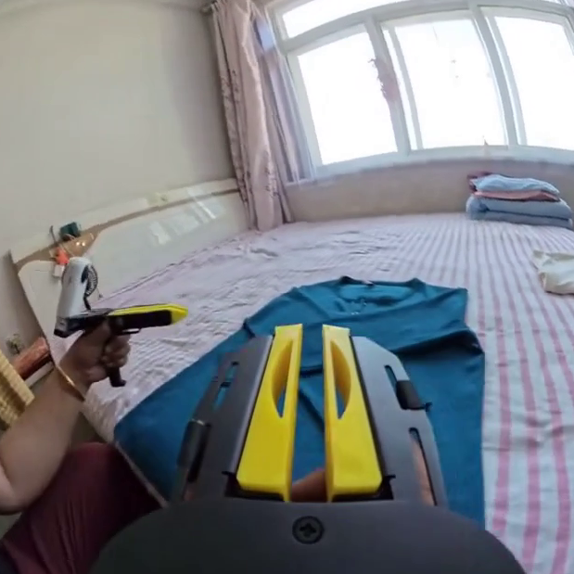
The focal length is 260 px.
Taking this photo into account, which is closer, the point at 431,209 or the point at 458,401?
the point at 458,401

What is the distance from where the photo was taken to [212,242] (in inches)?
119.97

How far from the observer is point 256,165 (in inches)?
119.88

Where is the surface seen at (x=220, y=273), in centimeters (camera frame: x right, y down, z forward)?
(-47.7, -10.7, 186.0)

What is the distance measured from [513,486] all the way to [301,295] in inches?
34.72

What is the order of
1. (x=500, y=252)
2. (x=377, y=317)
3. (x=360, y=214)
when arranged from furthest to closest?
(x=360, y=214) > (x=500, y=252) > (x=377, y=317)

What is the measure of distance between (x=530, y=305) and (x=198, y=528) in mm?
918

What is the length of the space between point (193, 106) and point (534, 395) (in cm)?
384.6

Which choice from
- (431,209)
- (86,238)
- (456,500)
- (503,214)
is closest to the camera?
(456,500)

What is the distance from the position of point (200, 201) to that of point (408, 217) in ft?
7.338

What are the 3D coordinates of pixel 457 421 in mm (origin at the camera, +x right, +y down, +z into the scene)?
(283, 215, 335)

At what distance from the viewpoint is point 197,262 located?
2390 mm

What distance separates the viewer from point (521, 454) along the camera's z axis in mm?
237

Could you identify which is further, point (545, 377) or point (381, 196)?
point (381, 196)

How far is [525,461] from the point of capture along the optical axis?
0.732 feet

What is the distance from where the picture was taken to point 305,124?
10.226 ft

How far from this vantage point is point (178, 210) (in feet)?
8.904

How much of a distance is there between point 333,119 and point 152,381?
340.4cm

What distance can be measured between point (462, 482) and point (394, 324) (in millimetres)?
483

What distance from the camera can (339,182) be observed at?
2880mm

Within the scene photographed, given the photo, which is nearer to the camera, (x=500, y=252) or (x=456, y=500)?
(x=456, y=500)

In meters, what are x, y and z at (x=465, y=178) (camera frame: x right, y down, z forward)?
(1.677, -1.127, 2.092)

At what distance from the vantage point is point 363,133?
2812 mm
